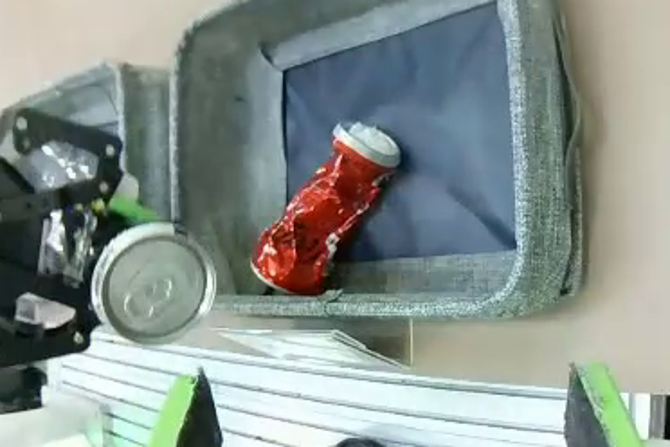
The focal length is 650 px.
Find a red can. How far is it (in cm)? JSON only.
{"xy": [294, 251], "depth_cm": 44.2}
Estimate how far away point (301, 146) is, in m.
0.516
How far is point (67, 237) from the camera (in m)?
0.304
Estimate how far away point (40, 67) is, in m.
0.871
